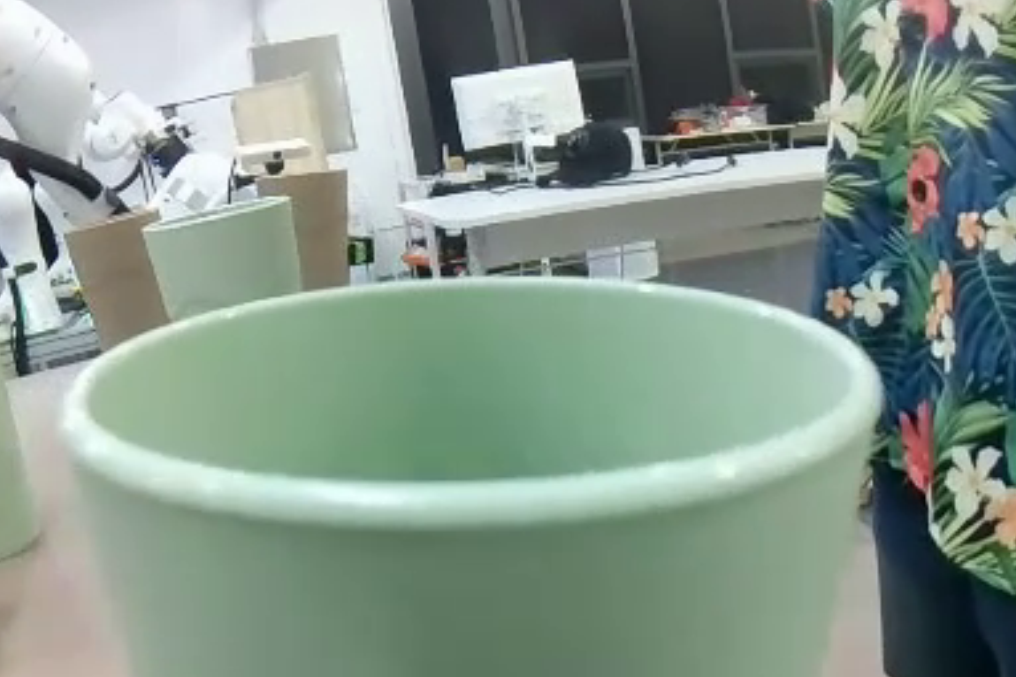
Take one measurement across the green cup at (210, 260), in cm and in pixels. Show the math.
Real span ≈ 8.0 cm
Opposite edges: (155, 273), (295, 241)
Span in the image = √((295 − 155)² + (273 − 241)²) = 144 px
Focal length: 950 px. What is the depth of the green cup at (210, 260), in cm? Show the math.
Depth = focal length × real span ÷ span in the image = 950 × 8.0 ÷ 144 = 52.8 cm
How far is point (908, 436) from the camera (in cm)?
52.5
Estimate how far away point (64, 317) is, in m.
2.399
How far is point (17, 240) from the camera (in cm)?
223.9
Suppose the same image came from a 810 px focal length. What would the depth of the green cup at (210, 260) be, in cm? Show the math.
Depth = focal length × real span ÷ span in the image = 810 × 8.0 ÷ 144 = 45.0 cm
